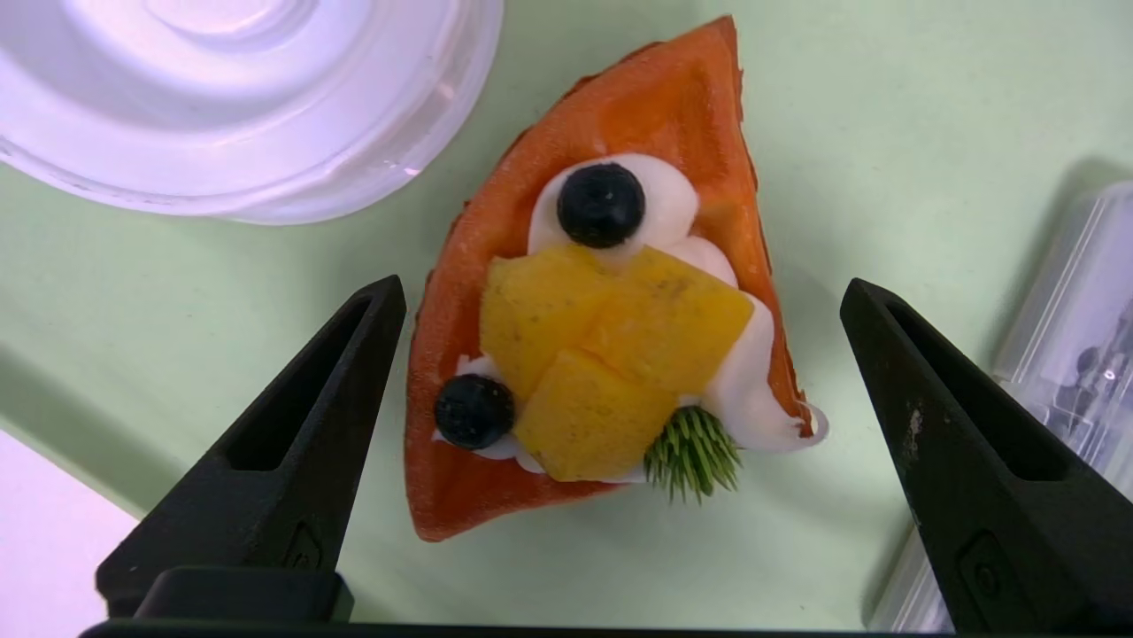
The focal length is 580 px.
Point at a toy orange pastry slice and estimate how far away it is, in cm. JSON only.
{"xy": [599, 320], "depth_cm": 8.3}
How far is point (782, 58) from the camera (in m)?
0.130
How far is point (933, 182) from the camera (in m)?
0.135
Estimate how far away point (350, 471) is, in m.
0.092
